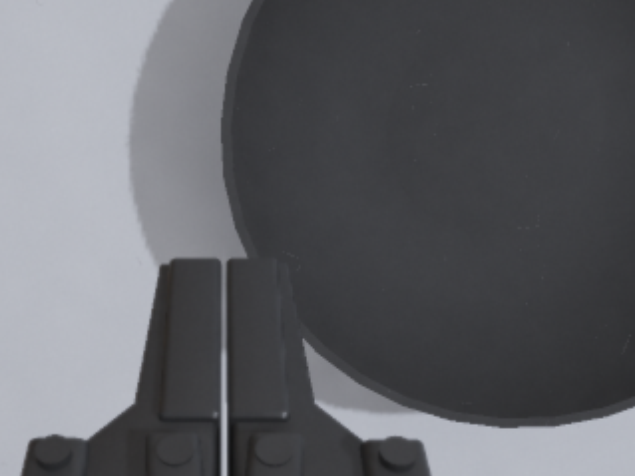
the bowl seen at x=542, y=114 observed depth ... 304 mm
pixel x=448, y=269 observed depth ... 309 mm
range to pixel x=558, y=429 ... 324 mm
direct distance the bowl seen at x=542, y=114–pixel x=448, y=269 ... 57 mm
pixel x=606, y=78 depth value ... 303 mm
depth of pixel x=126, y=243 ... 308 mm
